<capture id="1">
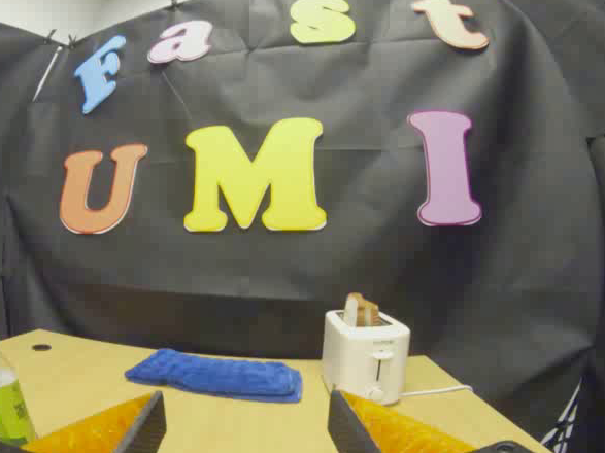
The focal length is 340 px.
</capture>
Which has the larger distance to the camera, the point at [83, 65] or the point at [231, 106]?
Probably the point at [83, 65].
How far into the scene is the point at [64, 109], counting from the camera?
I'd estimate 0.982 meters.
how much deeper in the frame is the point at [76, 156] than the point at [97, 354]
by 0.237 meters
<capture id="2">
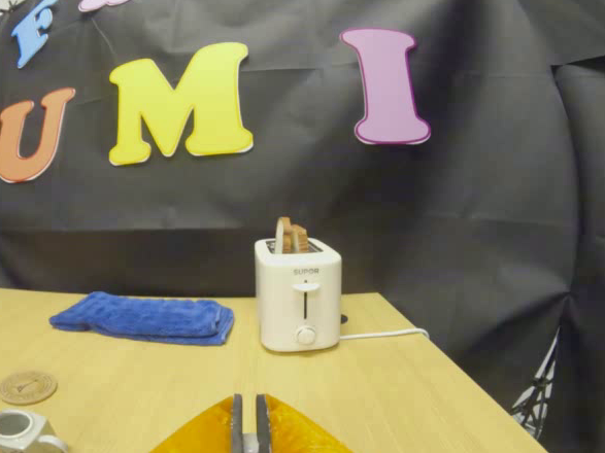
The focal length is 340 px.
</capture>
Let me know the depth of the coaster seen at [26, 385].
Its depth is about 0.293 meters.
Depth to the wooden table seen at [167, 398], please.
Depth: 0.335 meters.
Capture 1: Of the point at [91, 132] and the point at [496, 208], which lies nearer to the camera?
It's the point at [496, 208].
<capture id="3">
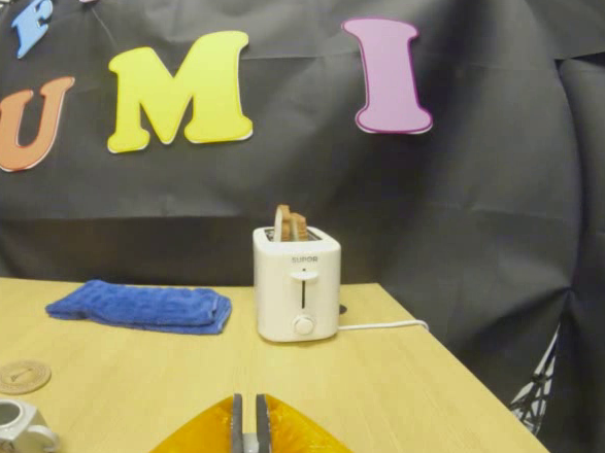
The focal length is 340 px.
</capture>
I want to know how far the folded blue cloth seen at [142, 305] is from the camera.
Roughly 0.565 meters.
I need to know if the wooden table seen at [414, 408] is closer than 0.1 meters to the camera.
Nope
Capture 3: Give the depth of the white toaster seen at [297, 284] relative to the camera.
Close to 0.465 meters.
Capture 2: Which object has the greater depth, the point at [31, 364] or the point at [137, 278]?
The point at [137, 278] sits farther back.
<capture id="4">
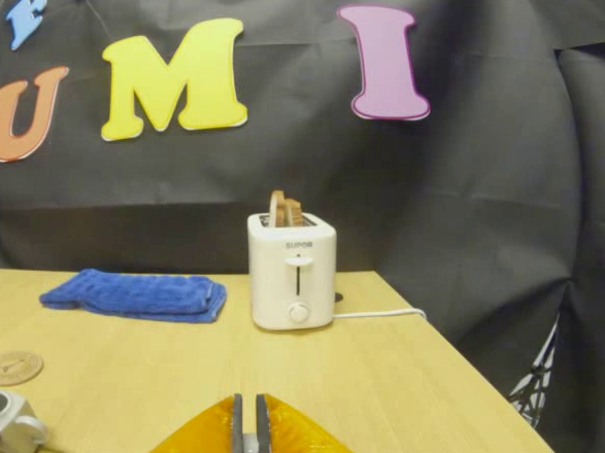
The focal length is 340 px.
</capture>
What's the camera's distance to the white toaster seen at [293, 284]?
Roughly 0.463 meters.
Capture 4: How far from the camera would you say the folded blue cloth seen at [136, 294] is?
0.557 meters.
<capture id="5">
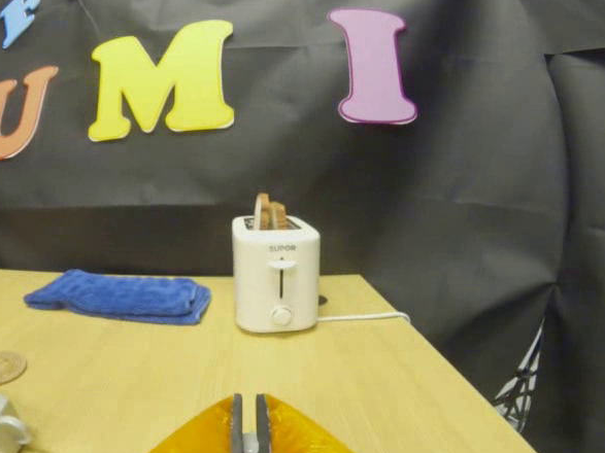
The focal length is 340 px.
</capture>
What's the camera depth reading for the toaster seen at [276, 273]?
Around 0.456 meters.
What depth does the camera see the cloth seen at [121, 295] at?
Depth: 0.541 meters.
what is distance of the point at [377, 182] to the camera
0.663 meters.
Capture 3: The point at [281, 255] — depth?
It's roughly 0.461 meters from the lens.
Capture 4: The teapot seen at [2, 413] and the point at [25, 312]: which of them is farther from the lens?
The point at [25, 312] is further away.
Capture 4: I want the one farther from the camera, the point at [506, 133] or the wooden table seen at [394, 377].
The more distant is the point at [506, 133].
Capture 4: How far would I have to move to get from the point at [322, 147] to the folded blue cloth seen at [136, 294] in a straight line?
approx 0.471 meters
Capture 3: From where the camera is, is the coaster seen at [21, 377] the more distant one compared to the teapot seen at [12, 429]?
Yep
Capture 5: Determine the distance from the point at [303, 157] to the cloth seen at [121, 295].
I get 0.455 meters.
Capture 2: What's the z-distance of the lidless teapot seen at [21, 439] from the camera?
It's roughly 0.141 meters from the lens.
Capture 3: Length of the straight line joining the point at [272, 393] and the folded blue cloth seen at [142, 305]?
Close to 0.352 meters.
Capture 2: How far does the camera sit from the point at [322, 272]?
0.473 meters from the camera.
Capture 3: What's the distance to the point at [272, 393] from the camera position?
That's 0.344 meters.
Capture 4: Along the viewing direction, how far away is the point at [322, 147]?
Roughly 0.647 meters.
